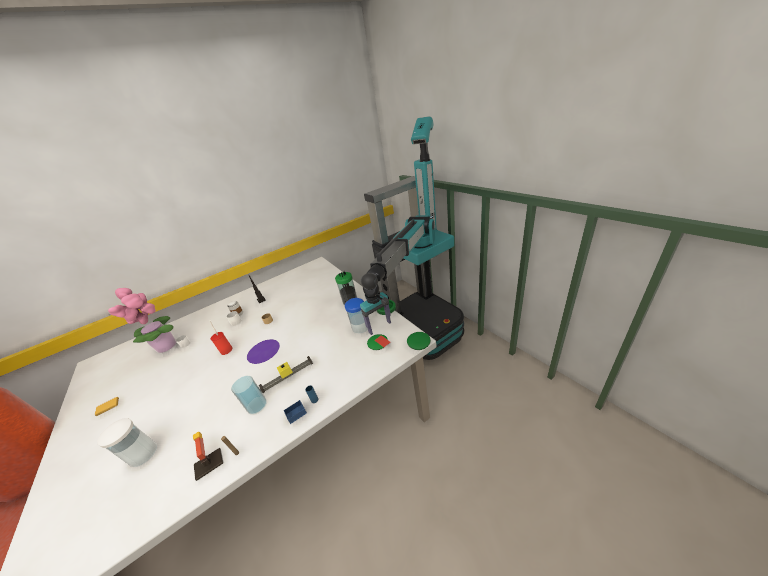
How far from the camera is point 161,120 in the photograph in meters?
1.655

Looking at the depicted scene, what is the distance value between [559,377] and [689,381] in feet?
2.200

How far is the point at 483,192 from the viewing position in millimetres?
1739

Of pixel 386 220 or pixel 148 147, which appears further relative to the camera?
pixel 386 220

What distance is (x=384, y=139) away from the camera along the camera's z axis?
2.448m

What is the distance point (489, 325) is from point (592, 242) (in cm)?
110.5

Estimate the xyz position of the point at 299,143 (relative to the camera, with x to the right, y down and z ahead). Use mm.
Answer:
(-631, -1079, 2122)

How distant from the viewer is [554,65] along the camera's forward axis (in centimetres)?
126.0

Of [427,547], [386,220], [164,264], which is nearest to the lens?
[427,547]

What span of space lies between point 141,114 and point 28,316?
1342 millimetres

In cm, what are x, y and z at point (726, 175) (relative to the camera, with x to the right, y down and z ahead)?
(120.5, -39.6, 99.9)

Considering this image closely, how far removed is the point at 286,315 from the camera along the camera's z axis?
1.814 m

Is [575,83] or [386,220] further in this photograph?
[386,220]

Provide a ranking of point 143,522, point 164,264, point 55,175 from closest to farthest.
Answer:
point 143,522
point 55,175
point 164,264

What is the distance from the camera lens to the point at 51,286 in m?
1.659

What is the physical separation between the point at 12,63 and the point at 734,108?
2.905 metres

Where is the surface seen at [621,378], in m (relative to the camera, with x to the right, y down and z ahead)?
(1.376, 0.524, 1.646)

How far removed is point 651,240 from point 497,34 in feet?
3.978

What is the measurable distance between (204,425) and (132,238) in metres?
1.327

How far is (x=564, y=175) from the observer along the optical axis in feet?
4.665

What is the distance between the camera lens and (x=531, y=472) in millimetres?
1535

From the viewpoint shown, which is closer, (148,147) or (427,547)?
(427,547)

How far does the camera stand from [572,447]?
1.601m
